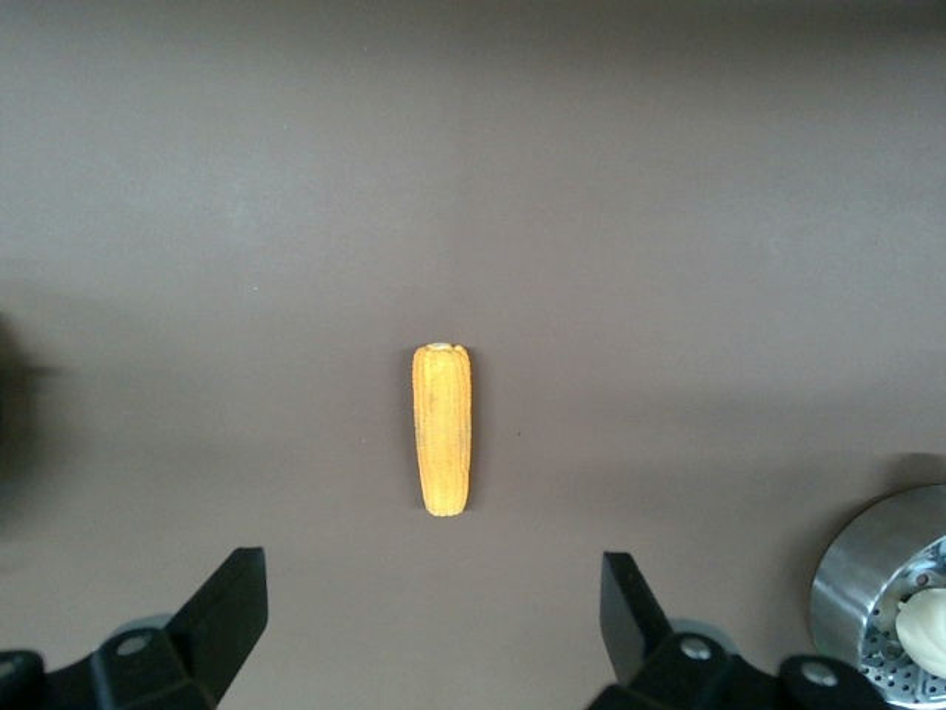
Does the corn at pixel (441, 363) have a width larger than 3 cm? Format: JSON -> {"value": true}
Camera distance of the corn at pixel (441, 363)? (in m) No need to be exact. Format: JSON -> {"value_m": 0.49}
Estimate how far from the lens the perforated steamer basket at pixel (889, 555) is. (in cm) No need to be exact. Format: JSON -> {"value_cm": 48}
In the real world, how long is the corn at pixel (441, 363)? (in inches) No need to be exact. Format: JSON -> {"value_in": 6}
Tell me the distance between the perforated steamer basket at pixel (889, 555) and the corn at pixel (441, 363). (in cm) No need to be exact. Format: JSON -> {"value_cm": 41}
